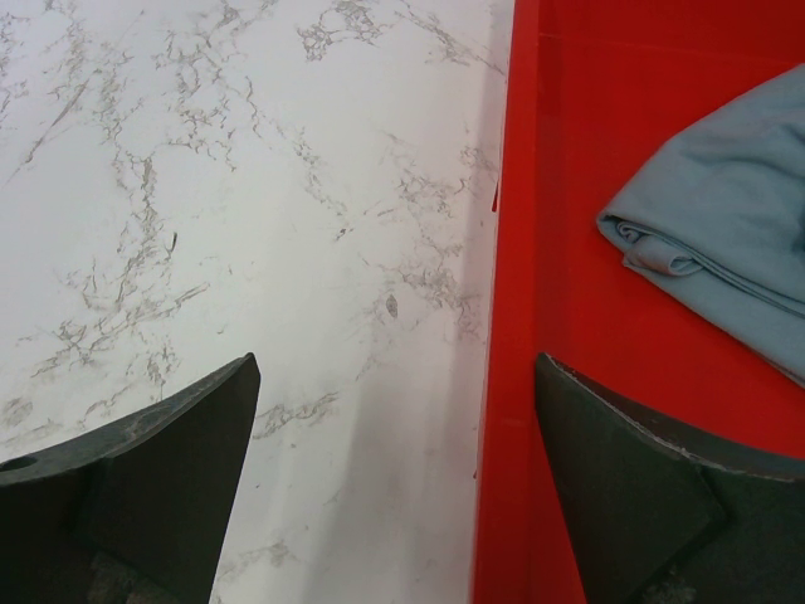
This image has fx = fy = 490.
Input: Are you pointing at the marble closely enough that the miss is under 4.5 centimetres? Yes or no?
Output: No
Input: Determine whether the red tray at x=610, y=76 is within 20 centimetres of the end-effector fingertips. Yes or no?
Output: No
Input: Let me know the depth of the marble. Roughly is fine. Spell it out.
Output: Thirty centimetres
